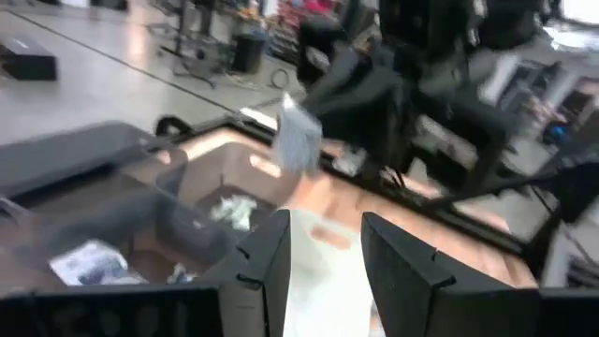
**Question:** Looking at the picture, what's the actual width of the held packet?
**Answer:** The physical width of the held packet comes out to 2.8 centimetres.

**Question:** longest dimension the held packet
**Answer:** Measured end to end, the held packet is approximately 4.0 centimetres.

